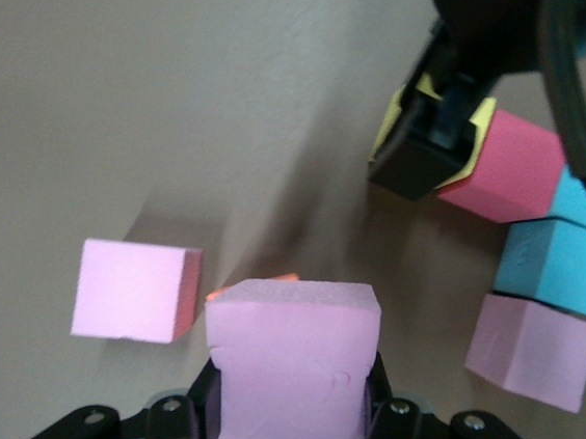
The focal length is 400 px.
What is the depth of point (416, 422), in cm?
10.9
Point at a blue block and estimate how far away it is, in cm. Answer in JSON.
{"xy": [561, 264], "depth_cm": 28.3}
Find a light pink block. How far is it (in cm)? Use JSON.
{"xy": [531, 349], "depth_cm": 27.9}
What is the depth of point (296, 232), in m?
0.32
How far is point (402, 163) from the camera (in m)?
0.20
